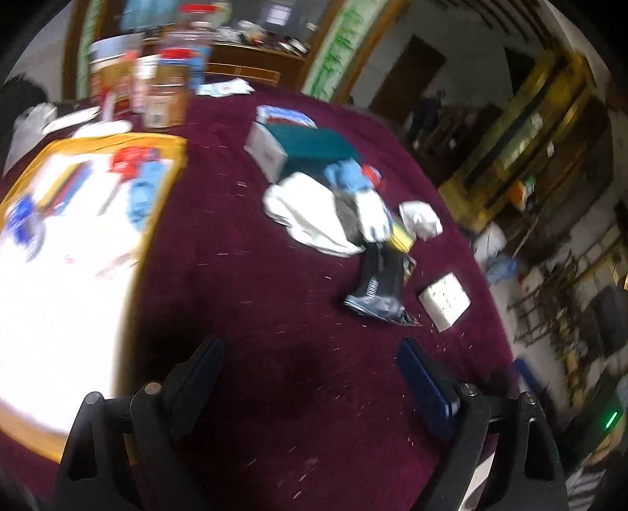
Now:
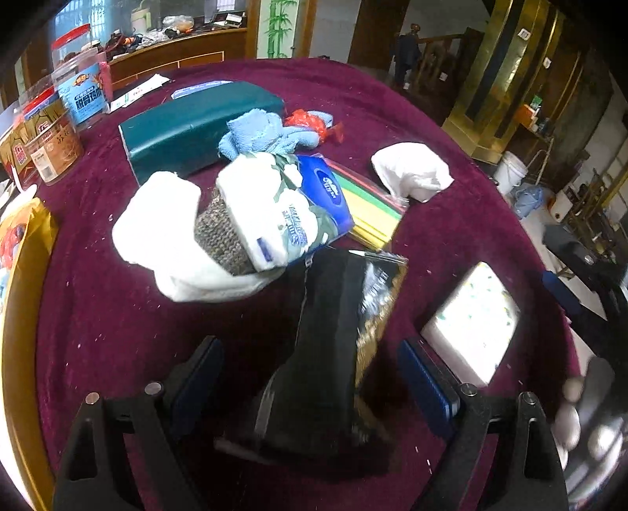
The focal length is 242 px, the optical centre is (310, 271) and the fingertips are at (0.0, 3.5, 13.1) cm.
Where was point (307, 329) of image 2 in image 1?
[384, 268]
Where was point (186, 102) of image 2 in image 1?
[307, 133]
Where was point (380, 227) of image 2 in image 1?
[404, 243]
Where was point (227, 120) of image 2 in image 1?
[337, 160]
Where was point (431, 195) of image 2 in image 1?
[428, 237]
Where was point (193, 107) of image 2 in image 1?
[316, 141]
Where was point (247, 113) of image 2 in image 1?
[349, 160]
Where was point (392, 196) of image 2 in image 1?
[408, 231]
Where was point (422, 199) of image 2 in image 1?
[423, 238]
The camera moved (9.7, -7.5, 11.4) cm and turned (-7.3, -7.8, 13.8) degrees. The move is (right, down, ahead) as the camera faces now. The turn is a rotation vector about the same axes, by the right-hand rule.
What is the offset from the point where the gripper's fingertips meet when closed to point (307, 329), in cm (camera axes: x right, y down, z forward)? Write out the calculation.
In image 1: (384, 268)
Lens distortion: small
With the camera's turn undone = (384, 268) rotated by (7.3, 7.8, -13.8) degrees = (416, 213)
Shift in y = 213 - 329 = -116 px
Pixels from centre = 213 - 271 = -58 px
Depth = (focal length * move down - pixels from centre * move ahead) / shift = (242 * (-7.5) - (-58) * 11.4) / (-116) = (-1815 - (-661.2)) / (-116) = -1153.8 / (-116) = 9.9 cm
Right of the camera = (x - centre x) * depth / focal length = (307 - 310) * 9.9 / 242 = -0.1 cm
Down from the camera = (y - centre y) * depth / focal length = (329 - 271) * 9.9 / 242 = 2.4 cm
Offset = (right, down, depth) - fingertips = (-0.1, 2.4, 9.9) - (0.0, 3.5, 13.1) = (-0.1, -1.1, -3.2) cm
Between the fingers? maybe
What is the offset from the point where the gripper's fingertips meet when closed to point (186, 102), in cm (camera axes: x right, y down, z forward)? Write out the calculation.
In image 1: (307, 133)
Lens distortion: too large to triangulate
Depth by eye: about 16.0 cm
Right of the camera: about -11.4 cm
Down from the camera: about -15.5 cm
Offset = (right, down, depth) - fingertips = (-11.4, -15.5, 16.0) - (0.0, 3.5, 13.1) = (-11.4, -19.0, 2.9) cm
Between the fingers? no
